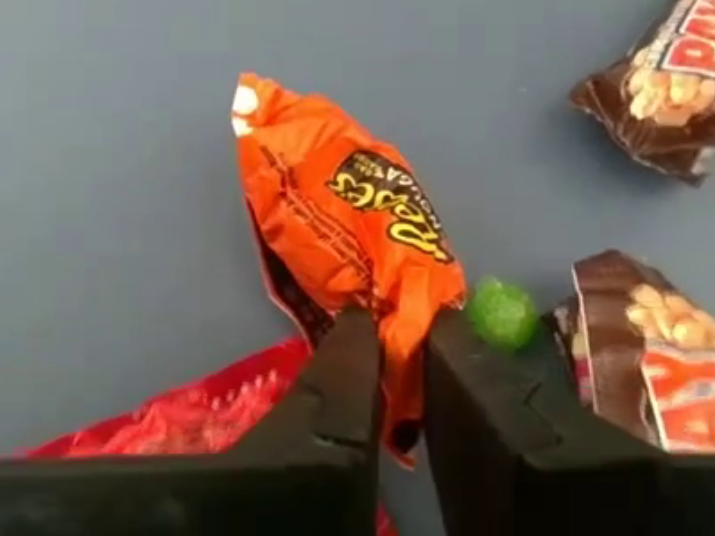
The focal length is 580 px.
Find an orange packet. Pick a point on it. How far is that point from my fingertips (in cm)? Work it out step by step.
Where the fingertips would meet: pixel (402, 333), depth ≈ 10.9 cm
Orange packet: pixel (348, 224), depth ≈ 10.4 cm
Ahead = object depth - fingertip depth = 10.4 - 10.9 = -0.5 cm
Right of the fingertips ≈ -1.0 cm
Down from the fingertips ≈ -2.0 cm
Distance = sqrt(ahead^2 + right^2 + down^2) = sqrt((-0.5)^2 + (-1.0)^2 + (-2.0)^2) = 2.3 cm
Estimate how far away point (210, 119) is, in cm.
13.0
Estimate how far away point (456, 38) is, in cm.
14.7
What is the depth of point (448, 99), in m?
0.141
